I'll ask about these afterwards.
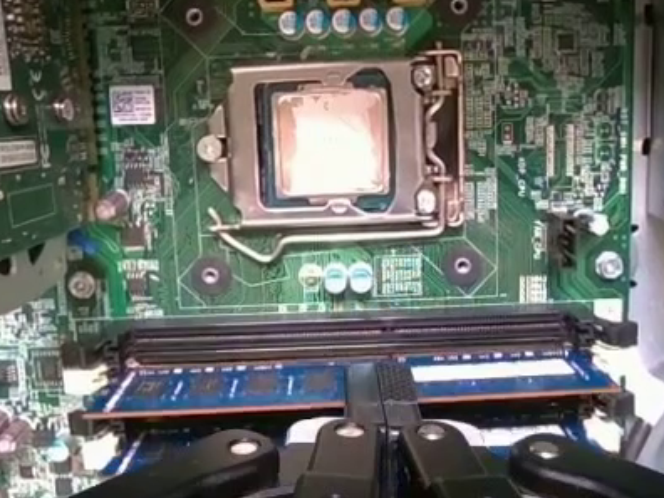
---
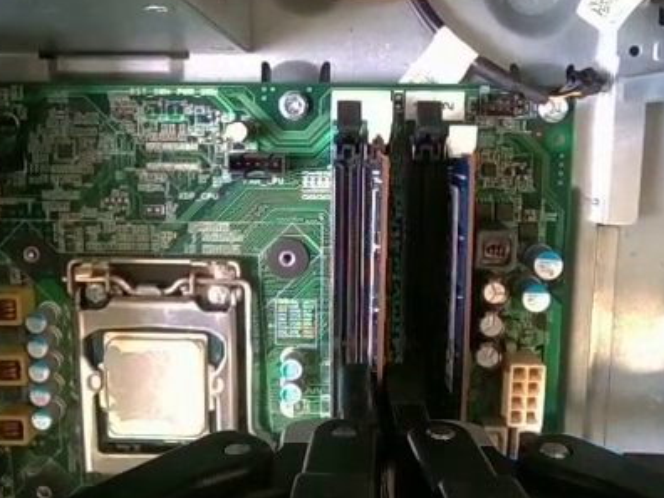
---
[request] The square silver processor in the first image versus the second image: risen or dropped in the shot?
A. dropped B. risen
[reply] B. risen
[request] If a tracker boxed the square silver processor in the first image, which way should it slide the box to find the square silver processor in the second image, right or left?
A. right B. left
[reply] B. left
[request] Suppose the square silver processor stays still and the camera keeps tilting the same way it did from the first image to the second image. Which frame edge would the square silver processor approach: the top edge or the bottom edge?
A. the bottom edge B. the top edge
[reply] A. the bottom edge
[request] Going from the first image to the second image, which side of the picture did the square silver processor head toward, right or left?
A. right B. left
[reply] B. left
